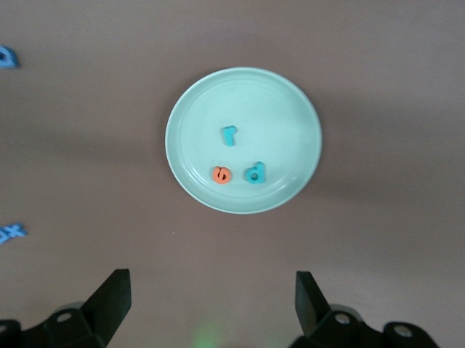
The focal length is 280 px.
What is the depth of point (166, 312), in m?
0.55
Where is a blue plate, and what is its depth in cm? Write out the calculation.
Position in the image: (270, 156)
Endpoints: (166, 140), (321, 140)
Apparent span = 321 - 166 = 155 px
Physical span ≈ 19.8 cm
Distance from the camera = focal length · physical span / apparent span = 280 · 19.8 / 155 = 35.8 cm
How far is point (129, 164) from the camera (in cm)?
40.7
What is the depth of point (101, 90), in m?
0.36
